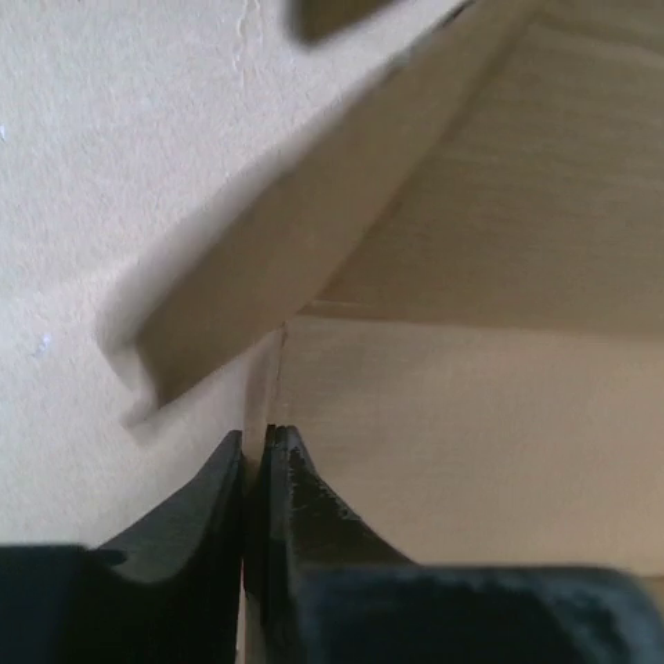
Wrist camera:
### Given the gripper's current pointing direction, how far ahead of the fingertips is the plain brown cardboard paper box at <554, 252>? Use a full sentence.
Counting only the direction the gripper points, the plain brown cardboard paper box at <554, 252> is ahead of the jaw tips by 6.3 cm.

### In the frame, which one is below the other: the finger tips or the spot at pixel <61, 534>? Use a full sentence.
In the frame, the spot at pixel <61, 534> is below the finger tips.

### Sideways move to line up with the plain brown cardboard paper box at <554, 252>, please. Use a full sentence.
For the fingers to line up with the plain brown cardboard paper box at <554, 252>, the hand should shift 8.9 cm to the right.

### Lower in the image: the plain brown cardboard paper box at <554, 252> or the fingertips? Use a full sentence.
The fingertips are lower in the image.

